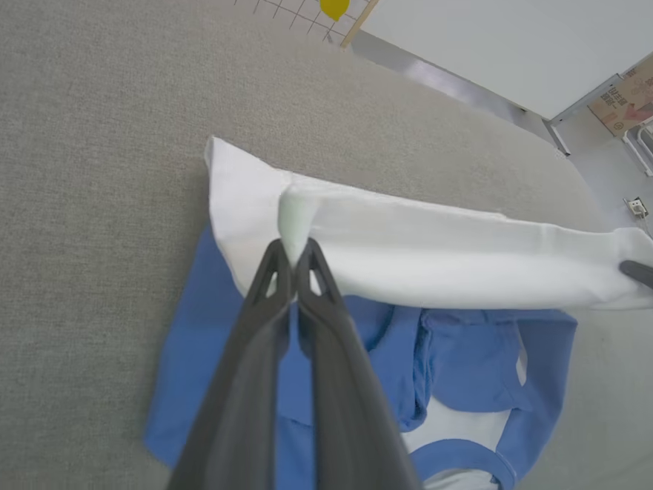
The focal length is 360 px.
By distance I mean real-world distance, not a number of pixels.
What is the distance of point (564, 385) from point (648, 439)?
201 millimetres

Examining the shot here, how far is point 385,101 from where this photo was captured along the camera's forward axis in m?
0.406

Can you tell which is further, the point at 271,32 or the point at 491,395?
the point at 271,32

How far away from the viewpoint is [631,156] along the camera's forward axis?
8.135 feet

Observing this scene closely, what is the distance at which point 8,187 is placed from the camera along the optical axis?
0.552 ft

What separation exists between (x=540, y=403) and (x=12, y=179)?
39.0 centimetres

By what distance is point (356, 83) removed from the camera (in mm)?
390

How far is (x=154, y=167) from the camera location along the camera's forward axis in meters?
0.218

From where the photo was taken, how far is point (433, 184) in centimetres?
37.8

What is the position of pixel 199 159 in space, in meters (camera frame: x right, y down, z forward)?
(-0.086, -0.059, 0.238)

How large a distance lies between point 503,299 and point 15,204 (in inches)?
11.37

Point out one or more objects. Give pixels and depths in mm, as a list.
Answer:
- cardboard box (644, 92): 2260 mm

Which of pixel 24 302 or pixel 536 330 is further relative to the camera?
pixel 536 330

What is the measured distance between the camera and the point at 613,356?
0.444m

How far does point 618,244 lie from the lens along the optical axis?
29.5cm

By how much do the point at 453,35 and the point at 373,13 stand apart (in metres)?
0.285

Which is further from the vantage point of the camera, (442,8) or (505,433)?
(442,8)

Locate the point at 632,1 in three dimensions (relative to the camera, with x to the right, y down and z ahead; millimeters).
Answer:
(946, -751, 1149)
